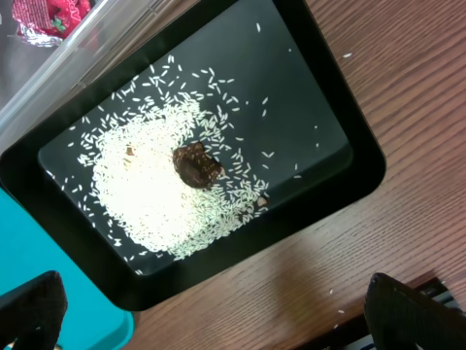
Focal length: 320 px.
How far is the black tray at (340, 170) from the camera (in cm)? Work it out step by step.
Real size ≈ 19.7 cm
Opposite edges: (133, 54), (240, 260)
Size in the image = √((240 − 133)² + (260 − 54)²) = 232 px
Distance = focal length × real size ÷ size in the image = 320 × 19.7 ÷ 232 = 27.2 cm
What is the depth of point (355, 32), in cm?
24.4
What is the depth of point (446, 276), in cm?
31.7
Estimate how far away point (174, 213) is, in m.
0.30
